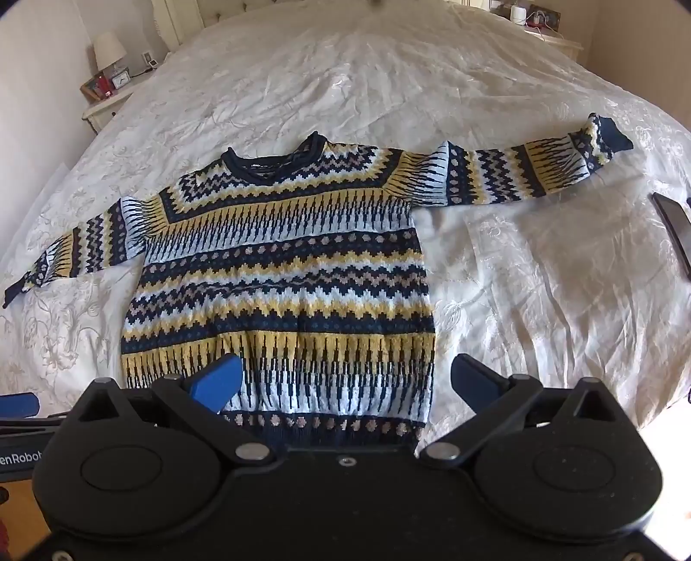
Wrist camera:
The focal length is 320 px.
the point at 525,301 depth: 32.1 cm
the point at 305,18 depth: 102.0 cm
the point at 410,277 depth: 34.7 cm
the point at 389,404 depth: 30.5 cm
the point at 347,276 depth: 35.0 cm
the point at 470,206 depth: 40.7 cm
